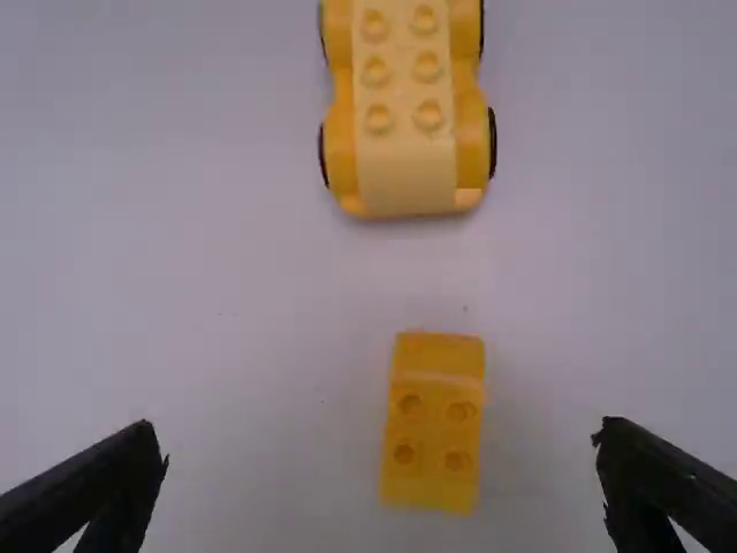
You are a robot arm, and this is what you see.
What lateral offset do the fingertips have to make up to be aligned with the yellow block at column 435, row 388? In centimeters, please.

right: 1.8

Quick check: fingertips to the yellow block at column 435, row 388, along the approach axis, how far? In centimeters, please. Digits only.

4.6

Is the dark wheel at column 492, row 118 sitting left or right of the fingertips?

right

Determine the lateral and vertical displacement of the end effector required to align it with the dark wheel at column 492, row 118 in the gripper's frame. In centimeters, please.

right: 3.8 and up: 5.5

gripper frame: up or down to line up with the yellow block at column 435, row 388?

down

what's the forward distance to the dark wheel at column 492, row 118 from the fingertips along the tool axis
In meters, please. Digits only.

0.089

